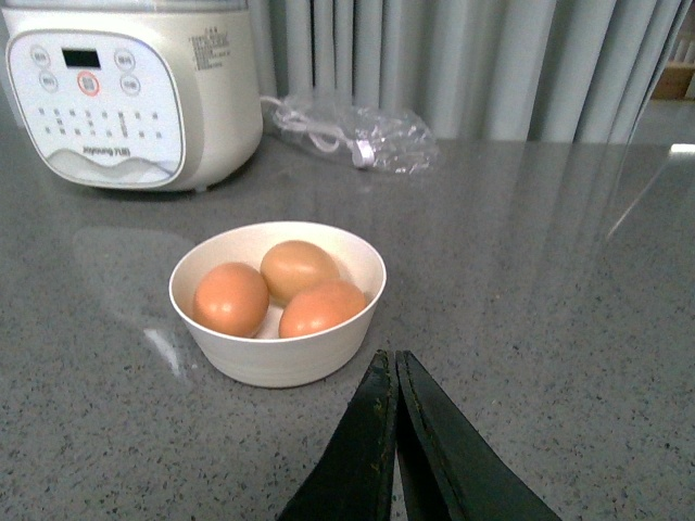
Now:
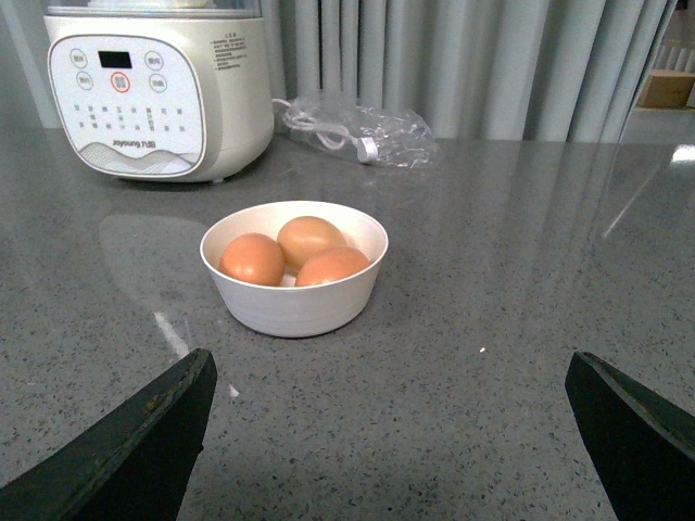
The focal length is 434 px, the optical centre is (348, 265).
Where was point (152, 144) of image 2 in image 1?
[126, 152]
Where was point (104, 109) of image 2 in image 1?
[72, 113]
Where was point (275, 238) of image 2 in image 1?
[258, 267]
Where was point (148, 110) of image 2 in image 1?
[120, 114]
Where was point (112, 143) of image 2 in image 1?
[82, 151]
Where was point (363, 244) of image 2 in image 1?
[358, 277]
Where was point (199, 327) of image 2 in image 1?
[170, 373]
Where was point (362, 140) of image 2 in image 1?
[357, 143]
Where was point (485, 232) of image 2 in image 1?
[492, 250]
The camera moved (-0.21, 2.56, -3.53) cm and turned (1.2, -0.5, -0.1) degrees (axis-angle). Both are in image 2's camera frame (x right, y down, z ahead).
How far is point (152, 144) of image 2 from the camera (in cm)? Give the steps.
Match in image 1: (126, 152)
Lens distortion: small
Corrected for the turn = (126, 152) rotated by (-1.2, 0.5, 0.1) degrees = (132, 162)
Parallax in x = 132 - 152 = -20 px
Pixels from centre = 132 - 348 = -216 px
Depth = (focal length * move right - pixels from centre * move ahead) / parallax = (434 * (-0.21) - (-216) * (-3.53)) / (-20) = (-91.14 - 762.48) / (-20) = -853.62 / (-20) = 42.7 cm
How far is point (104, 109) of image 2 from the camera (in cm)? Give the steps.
Match in image 1: (72, 113)
Lens distortion: small
Corrected for the turn = (72, 113) rotated by (-1.2, 0.5, 0.1) degrees = (79, 123)
Parallax in x = 79 - 104 = -25 px
Pixels from centre = 79 - 348 = -269 px
Depth = (focal length * move right - pixels from centre * move ahead) / parallax = (434 * (-0.21) - (-269) * (-3.53)) / (-25) = (-91.14 - 949.57) / (-25) = -1040.71 / (-25) = 41.6 cm
